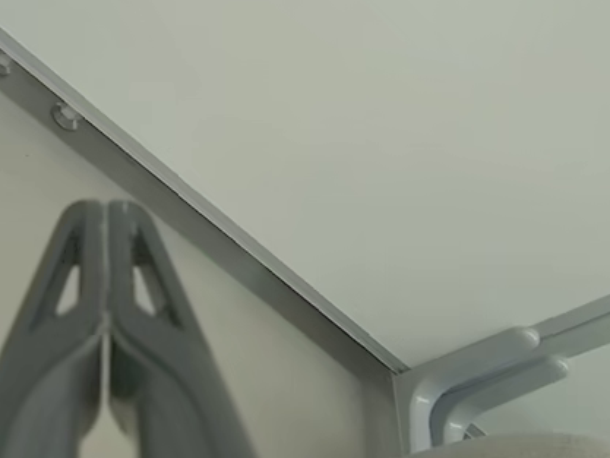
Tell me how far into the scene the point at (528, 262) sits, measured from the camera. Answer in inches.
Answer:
about 35.0 in
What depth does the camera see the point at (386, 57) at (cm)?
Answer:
about 70.5 cm
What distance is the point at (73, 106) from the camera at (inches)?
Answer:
about 28.8 in
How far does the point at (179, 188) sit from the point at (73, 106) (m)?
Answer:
about 0.155 m
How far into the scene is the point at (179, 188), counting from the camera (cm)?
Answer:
about 81.0 cm
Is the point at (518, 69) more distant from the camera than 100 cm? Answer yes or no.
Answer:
no
